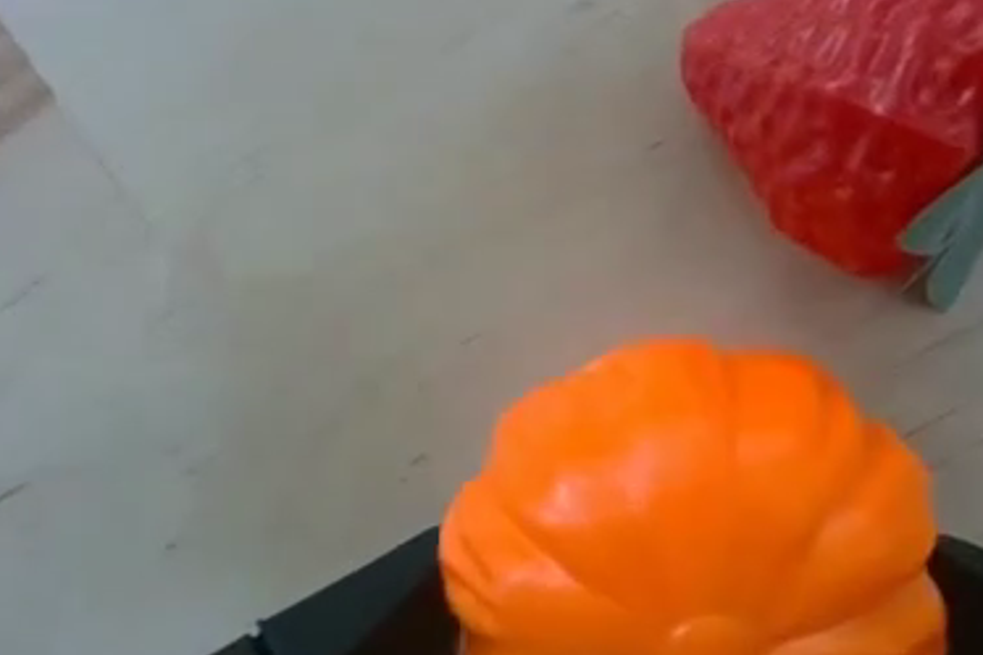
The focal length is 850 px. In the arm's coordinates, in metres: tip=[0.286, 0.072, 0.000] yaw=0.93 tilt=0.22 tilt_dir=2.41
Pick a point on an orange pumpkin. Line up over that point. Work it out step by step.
Orange pumpkin: at (689, 624)
Going straight down, the gripper lands at: (693, 563)
Gap right in the picture: about -0.004 m
Gap up in the picture: about 0.004 m
Picture right, in the arm's axes = (cos(yaw), sin(yaw)) = (cos(0.93), sin(0.93)) = (0.598, 0.802)
Picture up, in the arm's axes = (-sin(yaw), cos(yaw)) = (-0.802, 0.598)
Move = gap right * picture right + gap up * picture up = -0.004 * (0.598, 0.802) + 0.004 * (-0.802, 0.598) = (-0.006, -0.001) m
Goal = tip + move = (0.286, 0.072) + (-0.006, -0.001) = (0.280, 0.071) m
Length of the move = sqrt((-0.006)^2 + (-0.001)^2) = 0.006 m
Lined up before moving (within 0.02 m)? 0.006 < 0.02, so yes
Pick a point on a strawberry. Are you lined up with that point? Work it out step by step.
Strawberry: at (871, 96)
Going straight down, the gripper lands at: (693, 563)
Gap right in the picture: about 0.012 m
Gap up in the picture: about 0.051 m
Picture right, in the arm's axes = (cos(yaw), sin(yaw)) = (cos(0.93), sin(0.93)) = (0.598, 0.802)
Picture up, in the arm's axes = (-sin(yaw), cos(yaw)) = (-0.802, 0.598)
Move = gap right * picture right + gap up * picture up = 0.012 * (0.598, 0.802) + 0.051 * (-0.802, 0.598) = (-0.034, 0.040) m
Goal = tip + move = (0.286, 0.072) + (-0.034, 0.040) = (0.252, 0.112) m
Length of the move = sqrt((-0.034)^2 + 0.040^2) = 0.052 m
Lined up (within 0.02 m)? 0.052 >= 0.02, so no
